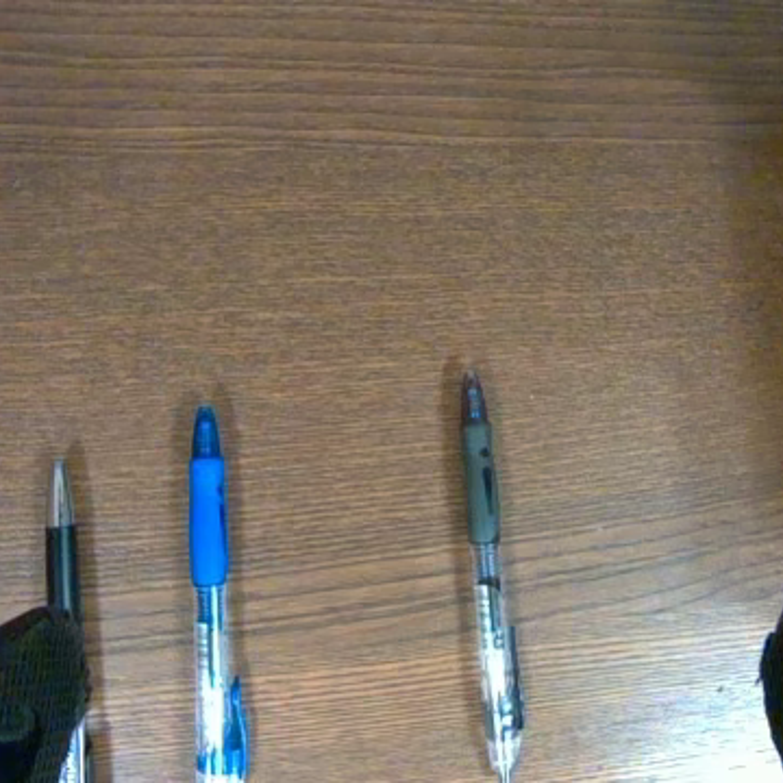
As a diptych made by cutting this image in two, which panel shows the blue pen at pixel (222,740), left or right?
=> Left.
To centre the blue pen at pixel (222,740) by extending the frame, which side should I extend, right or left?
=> Left.
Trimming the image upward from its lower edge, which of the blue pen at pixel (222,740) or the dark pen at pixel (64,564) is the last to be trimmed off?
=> The dark pen.
